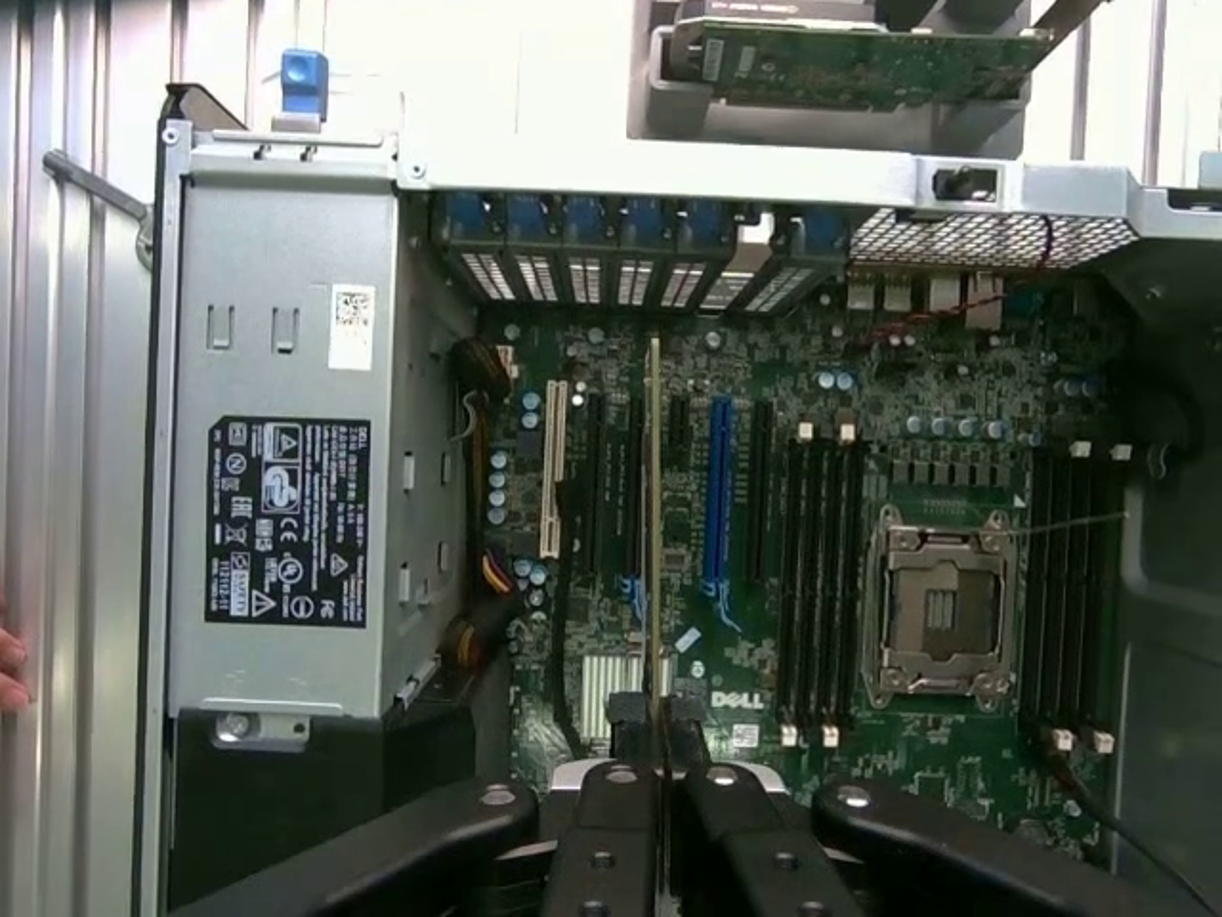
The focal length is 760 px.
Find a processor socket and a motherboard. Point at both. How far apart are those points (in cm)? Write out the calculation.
Processor socket: at (940, 635), depth ≈ 37.6 cm
Motherboard: at (898, 457), depth ≈ 37.7 cm
Difference across the image ≈ 9.2 cm
Depth difference = 37.7 − 37.6 = 0.1 cm
Straight-line distance = √(difference across the image² + depth difference²) = √(9.2² + 0.1²) = 9.2 cm
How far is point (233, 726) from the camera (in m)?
0.23
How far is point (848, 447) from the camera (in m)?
0.37
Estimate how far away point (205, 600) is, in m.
0.23
